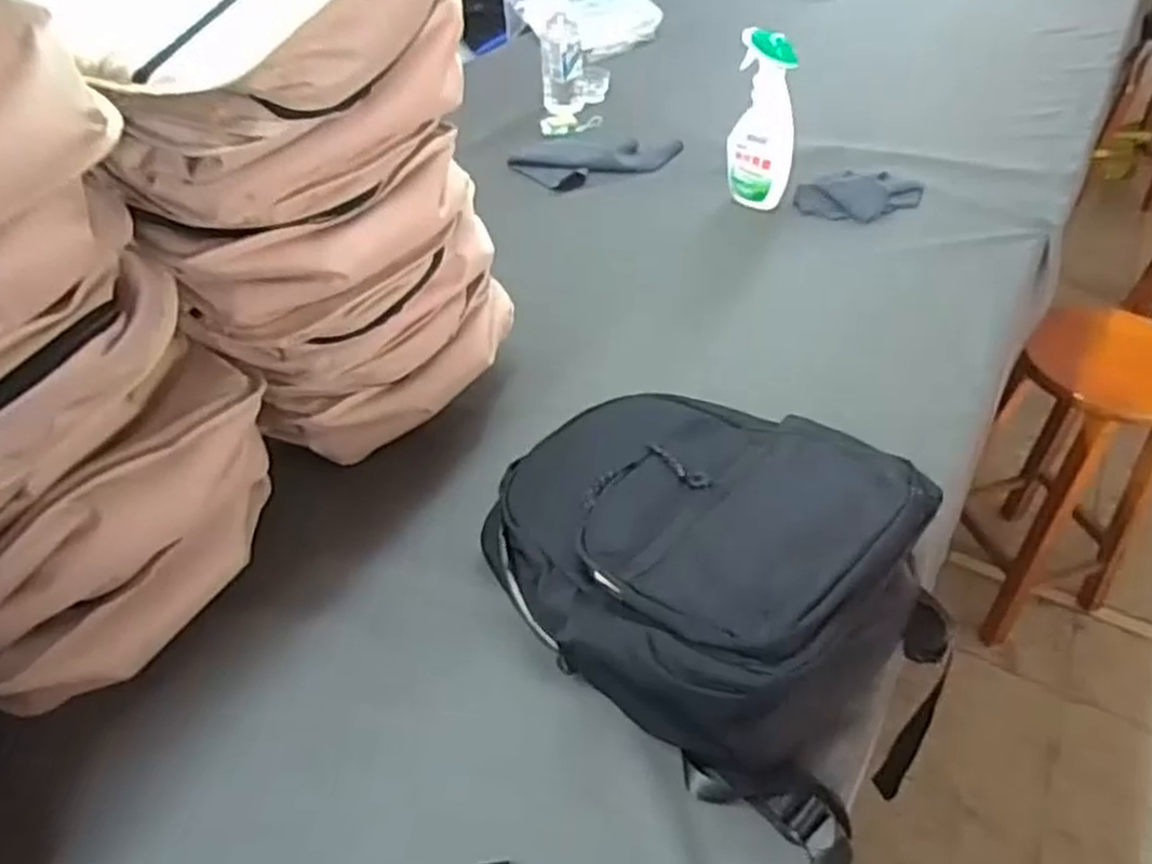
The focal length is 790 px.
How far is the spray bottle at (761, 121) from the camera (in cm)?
121.8
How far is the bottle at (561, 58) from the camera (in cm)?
146.9
